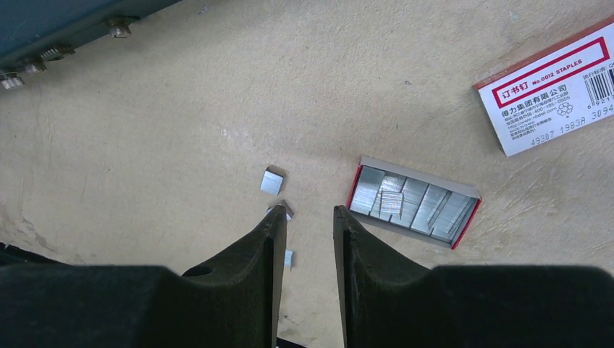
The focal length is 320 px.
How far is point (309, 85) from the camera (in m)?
0.174
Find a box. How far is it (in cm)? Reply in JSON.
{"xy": [547, 97], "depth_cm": 13.8}
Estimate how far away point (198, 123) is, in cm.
20.0
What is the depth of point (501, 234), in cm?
18.5
